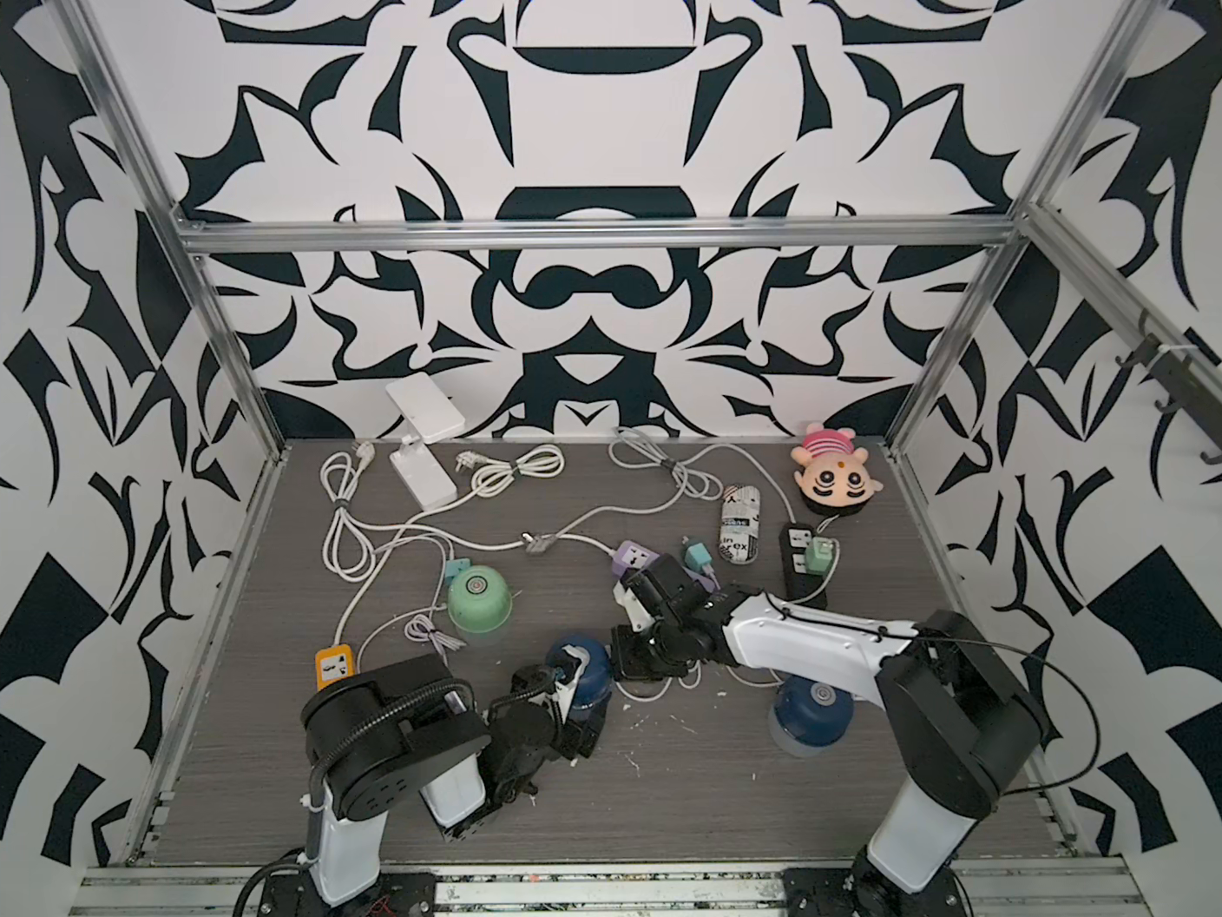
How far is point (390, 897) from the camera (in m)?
0.758
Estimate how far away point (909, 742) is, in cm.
49.0
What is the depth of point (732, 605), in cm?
66.1
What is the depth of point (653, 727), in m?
0.891
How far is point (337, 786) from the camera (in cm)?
48.5
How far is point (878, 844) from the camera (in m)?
0.640
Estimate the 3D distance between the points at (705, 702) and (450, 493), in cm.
53.2
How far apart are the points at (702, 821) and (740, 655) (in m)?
0.295
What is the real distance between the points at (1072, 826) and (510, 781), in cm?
74.8
